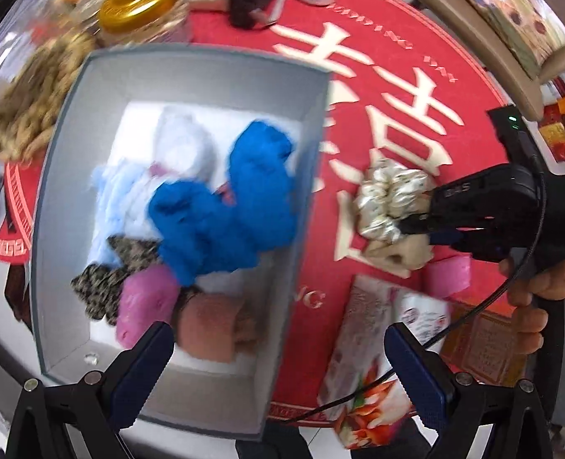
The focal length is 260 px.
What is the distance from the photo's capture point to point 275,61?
15.3cm

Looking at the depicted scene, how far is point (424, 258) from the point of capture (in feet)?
0.739

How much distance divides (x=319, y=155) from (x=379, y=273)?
164mm

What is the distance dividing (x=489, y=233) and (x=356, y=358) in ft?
0.527

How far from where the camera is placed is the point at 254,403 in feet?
0.629

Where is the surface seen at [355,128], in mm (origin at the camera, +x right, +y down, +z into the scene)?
(79, -113, 259)

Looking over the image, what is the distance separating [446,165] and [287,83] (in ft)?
0.761

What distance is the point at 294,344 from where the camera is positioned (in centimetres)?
24.7

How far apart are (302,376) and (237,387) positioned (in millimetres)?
75

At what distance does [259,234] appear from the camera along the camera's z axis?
6.47 inches

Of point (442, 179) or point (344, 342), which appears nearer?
point (344, 342)

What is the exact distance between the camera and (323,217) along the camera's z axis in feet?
0.828

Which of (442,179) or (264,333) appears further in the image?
(442,179)

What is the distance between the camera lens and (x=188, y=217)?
0.154m

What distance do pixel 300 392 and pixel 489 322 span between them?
0.225m

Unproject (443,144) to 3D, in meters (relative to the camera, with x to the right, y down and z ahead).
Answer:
(0.213, -0.117, 0.277)

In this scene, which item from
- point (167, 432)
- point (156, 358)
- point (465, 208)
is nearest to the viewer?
point (156, 358)

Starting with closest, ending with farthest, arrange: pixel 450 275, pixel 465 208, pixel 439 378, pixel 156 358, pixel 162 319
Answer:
pixel 439 378
pixel 156 358
pixel 465 208
pixel 162 319
pixel 450 275

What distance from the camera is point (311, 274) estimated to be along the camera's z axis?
0.250 metres

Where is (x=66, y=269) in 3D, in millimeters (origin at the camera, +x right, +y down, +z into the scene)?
(-199, 32, 172)

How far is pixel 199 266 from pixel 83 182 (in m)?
0.153

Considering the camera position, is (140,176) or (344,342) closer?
(140,176)

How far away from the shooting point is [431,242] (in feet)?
0.685
